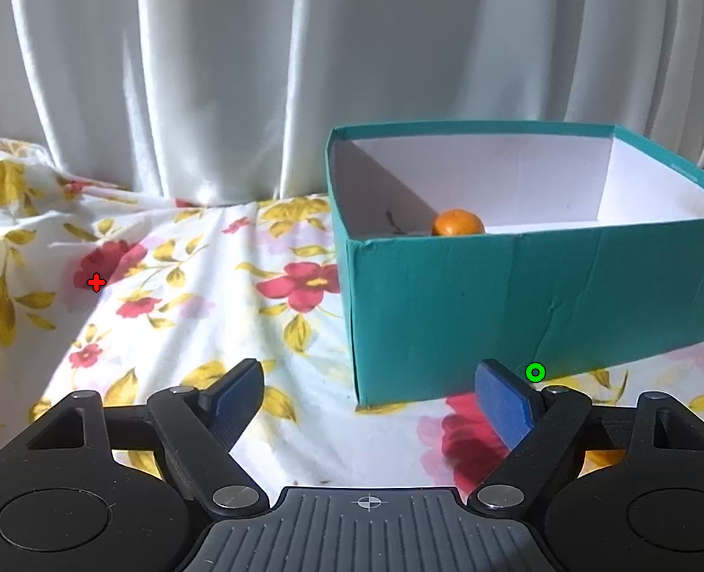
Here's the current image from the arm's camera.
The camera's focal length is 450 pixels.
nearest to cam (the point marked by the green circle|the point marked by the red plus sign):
The point marked by the green circle.
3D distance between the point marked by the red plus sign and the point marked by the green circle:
379 mm.
